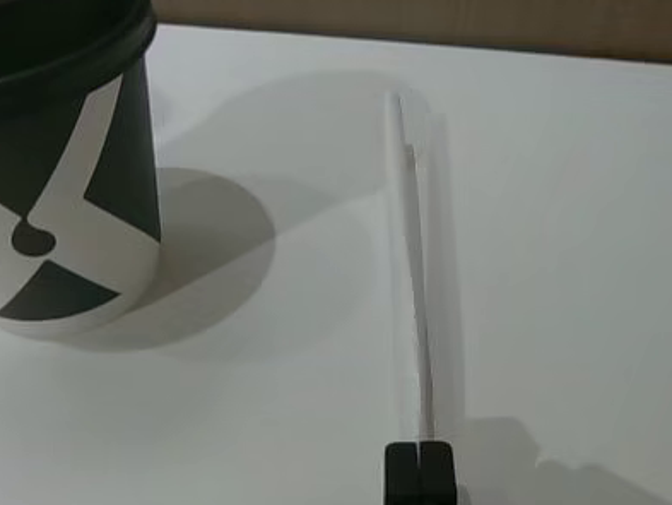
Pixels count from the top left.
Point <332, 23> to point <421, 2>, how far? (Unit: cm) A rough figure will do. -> I get 5 cm.
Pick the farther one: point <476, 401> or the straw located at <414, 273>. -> Looks like the straw located at <414, 273>.
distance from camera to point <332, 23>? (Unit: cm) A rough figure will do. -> About 37 cm from the camera.
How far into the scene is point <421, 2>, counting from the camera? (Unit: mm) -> Its depth is about 357 mm.
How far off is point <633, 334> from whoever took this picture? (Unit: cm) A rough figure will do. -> I'd say 22 cm.
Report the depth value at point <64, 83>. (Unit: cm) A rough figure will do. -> I'd say 16 cm.
